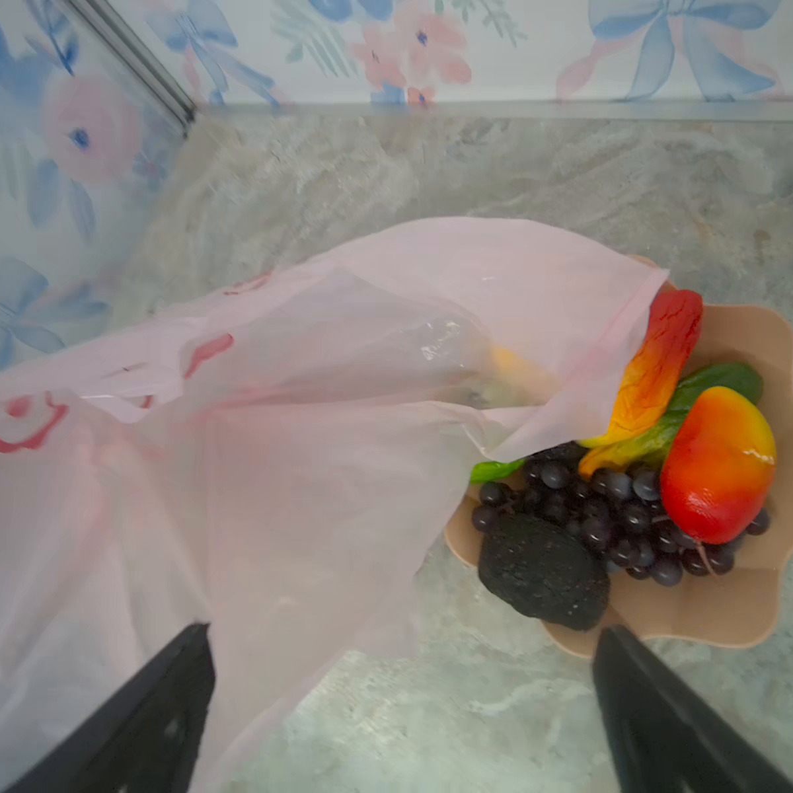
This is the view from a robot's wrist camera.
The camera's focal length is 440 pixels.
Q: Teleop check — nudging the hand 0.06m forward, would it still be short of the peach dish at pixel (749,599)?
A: yes
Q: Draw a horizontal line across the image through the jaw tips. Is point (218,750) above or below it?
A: below
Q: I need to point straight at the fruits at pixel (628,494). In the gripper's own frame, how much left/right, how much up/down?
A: right: 0.138m and down: 0.093m
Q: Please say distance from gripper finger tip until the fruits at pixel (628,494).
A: 0.237m
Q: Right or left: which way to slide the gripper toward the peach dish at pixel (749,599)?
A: right
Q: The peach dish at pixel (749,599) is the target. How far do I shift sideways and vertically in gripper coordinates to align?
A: right: 0.199m and down: 0.129m
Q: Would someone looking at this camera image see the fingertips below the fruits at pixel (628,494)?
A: yes
